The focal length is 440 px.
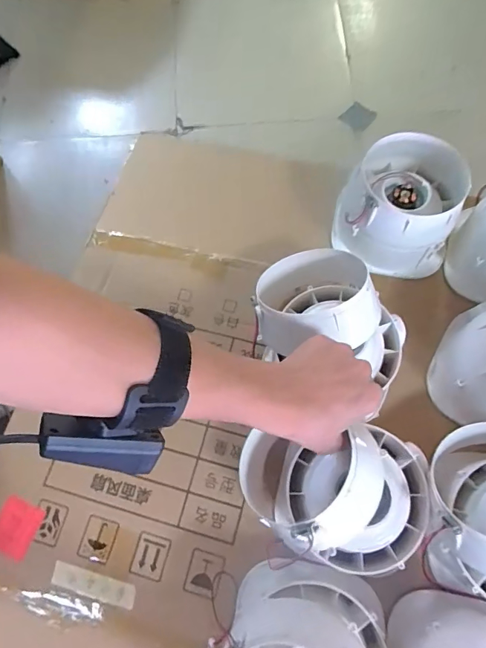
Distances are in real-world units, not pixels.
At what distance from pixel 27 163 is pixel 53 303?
3.937ft

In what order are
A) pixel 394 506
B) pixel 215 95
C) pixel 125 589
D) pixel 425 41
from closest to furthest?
pixel 394 506
pixel 125 589
pixel 425 41
pixel 215 95

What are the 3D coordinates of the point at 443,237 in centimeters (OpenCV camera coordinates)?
(21.6, -9.4, 47.2)

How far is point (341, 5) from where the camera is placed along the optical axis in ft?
4.082

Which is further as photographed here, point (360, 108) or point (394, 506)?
point (360, 108)

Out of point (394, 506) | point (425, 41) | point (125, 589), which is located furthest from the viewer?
point (425, 41)

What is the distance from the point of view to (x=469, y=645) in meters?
0.330

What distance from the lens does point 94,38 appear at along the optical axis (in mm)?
1484

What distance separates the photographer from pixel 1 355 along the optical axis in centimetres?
17.8

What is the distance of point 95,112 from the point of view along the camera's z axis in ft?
3.835

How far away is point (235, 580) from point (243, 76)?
1362 millimetres

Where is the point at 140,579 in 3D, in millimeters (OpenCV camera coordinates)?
(-100, 249, 427)

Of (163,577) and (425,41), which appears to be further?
(425,41)

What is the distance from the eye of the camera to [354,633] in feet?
1.153

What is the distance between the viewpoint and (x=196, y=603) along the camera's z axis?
418 mm

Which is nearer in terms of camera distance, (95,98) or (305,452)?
(305,452)

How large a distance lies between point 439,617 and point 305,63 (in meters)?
1.369

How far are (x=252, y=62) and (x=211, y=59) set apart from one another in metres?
0.137

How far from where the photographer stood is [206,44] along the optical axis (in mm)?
1381

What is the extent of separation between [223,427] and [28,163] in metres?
1.067

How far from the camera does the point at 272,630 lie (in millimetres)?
336

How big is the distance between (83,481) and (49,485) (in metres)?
0.036

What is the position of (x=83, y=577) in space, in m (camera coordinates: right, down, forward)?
(-0.156, 0.249, 0.428)
